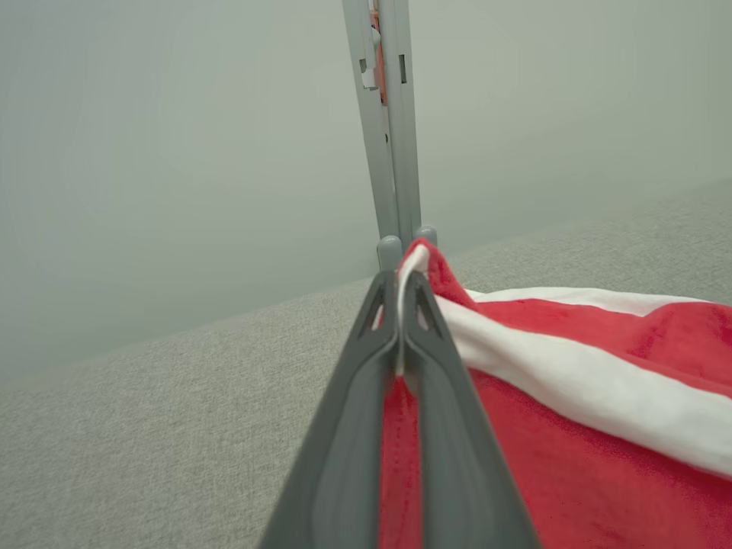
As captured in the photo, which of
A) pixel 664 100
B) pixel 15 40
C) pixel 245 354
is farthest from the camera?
pixel 664 100

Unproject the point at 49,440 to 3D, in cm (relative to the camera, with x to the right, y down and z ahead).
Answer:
(-18.8, 9.9, 22.6)

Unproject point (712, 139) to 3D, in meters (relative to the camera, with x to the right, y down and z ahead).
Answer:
(0.678, -0.263, 0.660)

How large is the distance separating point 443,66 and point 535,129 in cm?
18.7

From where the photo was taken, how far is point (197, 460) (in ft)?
0.65

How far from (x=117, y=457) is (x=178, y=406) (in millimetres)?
38

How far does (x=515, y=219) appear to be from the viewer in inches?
25.23

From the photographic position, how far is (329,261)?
590 mm

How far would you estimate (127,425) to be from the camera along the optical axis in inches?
8.84

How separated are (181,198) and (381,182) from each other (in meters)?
0.27

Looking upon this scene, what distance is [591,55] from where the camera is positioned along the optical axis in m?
0.51

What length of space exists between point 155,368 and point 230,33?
14.05 inches

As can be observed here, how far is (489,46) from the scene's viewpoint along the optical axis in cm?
47.3

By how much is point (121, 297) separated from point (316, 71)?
403mm

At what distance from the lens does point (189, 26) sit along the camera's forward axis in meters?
0.39

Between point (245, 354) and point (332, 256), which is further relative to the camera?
point (332, 256)

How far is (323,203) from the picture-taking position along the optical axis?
536mm

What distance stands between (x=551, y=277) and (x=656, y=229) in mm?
131

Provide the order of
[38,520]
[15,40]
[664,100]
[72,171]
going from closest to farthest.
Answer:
1. [38,520]
2. [15,40]
3. [72,171]
4. [664,100]

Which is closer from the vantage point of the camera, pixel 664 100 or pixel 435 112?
pixel 435 112

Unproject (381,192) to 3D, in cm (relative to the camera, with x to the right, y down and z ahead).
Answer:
(2.4, -12.3, 55.4)

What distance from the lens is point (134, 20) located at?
37.5 centimetres
